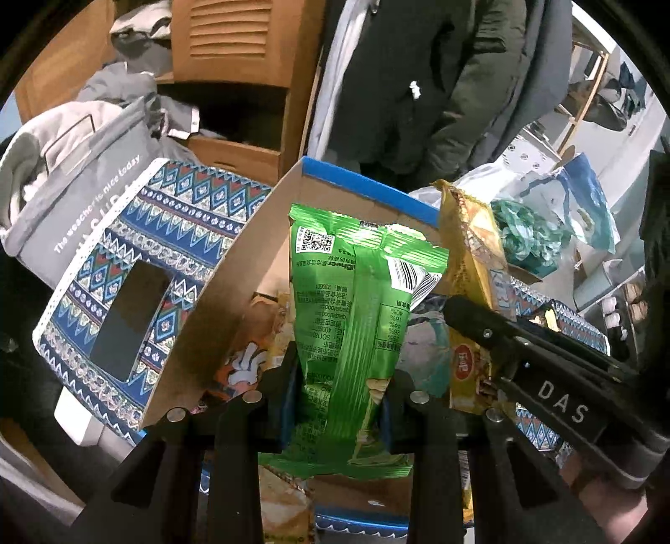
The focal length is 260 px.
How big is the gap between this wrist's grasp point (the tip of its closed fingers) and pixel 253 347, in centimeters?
9.7

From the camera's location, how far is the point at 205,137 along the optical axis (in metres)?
0.660

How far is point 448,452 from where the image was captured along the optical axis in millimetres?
51

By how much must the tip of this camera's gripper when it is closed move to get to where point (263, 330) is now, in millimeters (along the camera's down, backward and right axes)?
(8, -88, -62)

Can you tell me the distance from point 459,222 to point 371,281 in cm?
8.5

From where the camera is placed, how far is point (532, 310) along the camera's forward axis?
1.181ft

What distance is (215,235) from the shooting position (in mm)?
326

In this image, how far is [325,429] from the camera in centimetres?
8.5

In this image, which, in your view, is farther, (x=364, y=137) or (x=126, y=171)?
(x=364, y=137)

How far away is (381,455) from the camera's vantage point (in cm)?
8.7

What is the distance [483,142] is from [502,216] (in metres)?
0.160

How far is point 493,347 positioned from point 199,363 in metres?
0.214

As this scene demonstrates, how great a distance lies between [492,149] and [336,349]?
552 mm

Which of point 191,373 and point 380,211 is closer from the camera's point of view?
point 191,373

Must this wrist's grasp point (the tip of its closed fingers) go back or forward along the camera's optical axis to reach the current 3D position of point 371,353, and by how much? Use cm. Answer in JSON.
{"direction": "back", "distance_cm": 4.3}

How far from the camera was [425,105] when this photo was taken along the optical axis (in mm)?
406

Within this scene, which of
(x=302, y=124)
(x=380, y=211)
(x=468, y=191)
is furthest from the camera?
(x=302, y=124)

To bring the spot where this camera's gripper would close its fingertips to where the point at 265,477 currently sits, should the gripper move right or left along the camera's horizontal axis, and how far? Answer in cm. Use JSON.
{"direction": "left", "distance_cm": 3.4}

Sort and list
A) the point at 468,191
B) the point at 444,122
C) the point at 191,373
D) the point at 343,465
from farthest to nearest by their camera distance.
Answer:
1. the point at 468,191
2. the point at 444,122
3. the point at 191,373
4. the point at 343,465

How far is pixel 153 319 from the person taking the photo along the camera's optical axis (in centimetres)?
25.3

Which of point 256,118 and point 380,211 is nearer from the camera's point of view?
point 380,211

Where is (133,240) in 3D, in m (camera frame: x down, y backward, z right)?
(-0.061, -0.290, -0.294)

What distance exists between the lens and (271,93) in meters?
0.574

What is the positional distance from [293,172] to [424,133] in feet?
1.160

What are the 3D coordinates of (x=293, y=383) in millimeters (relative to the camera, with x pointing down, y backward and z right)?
(37, -87, -15)

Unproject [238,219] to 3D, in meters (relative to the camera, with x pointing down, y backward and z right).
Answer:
(-0.089, -0.341, -0.136)

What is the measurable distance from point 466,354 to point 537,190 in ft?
1.938
